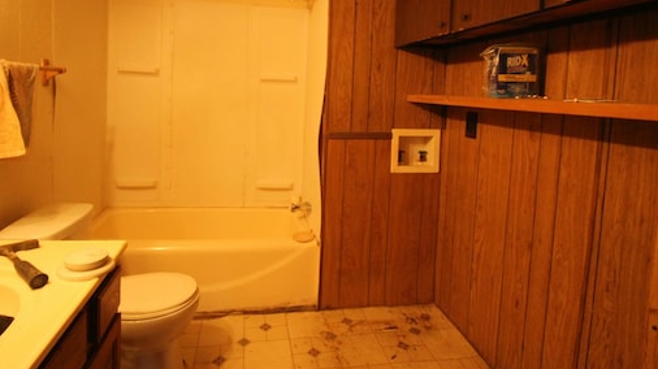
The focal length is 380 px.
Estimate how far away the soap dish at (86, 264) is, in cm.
108.3
